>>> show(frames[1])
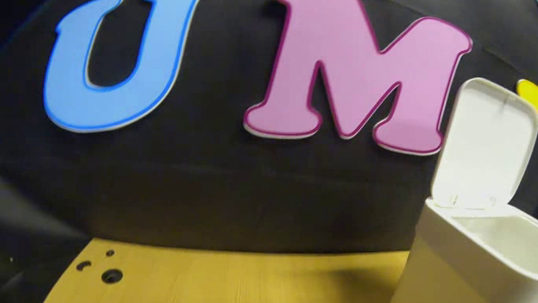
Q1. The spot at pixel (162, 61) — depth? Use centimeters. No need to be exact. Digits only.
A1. 35

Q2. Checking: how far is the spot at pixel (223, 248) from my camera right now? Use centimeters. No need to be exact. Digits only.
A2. 49

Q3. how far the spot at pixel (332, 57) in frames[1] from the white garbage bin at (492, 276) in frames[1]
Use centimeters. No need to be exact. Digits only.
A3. 38

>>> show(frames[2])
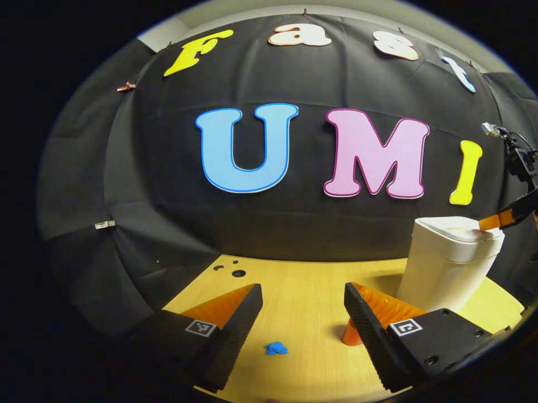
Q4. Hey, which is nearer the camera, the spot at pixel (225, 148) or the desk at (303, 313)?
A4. desk at (303, 313)

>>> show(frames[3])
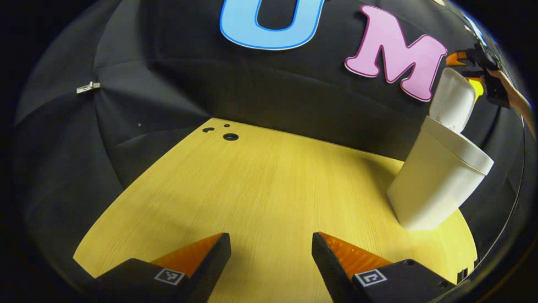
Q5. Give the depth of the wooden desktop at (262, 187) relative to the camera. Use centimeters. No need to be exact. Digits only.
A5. 41

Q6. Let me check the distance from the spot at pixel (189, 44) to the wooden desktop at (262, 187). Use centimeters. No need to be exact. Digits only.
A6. 54

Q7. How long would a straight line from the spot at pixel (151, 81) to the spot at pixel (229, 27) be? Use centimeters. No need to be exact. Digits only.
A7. 34

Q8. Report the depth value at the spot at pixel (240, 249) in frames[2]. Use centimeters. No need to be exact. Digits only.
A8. 67

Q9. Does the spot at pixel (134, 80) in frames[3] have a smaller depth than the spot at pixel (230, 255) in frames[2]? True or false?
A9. true

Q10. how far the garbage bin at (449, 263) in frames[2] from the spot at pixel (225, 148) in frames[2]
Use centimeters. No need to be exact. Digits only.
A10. 67

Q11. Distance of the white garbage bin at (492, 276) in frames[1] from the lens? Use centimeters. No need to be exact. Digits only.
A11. 12

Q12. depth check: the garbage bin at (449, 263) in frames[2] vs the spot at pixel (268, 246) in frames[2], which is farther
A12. spot at pixel (268, 246) in frames[2]

